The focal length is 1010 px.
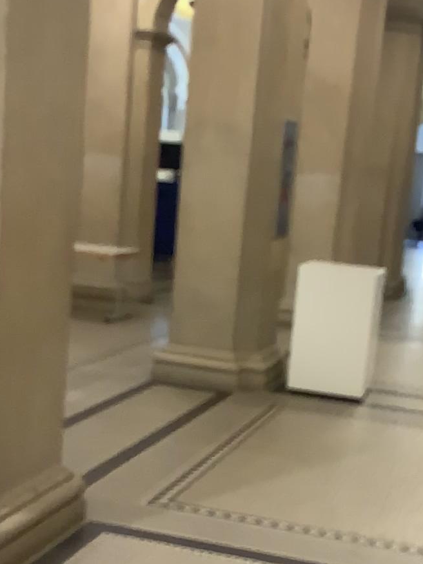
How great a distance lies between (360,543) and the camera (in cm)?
447

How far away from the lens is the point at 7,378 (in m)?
4.03

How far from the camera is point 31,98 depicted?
4.02 metres

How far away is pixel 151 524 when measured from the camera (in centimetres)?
453

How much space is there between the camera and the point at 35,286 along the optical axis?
13.8ft

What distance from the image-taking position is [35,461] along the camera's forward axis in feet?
14.1
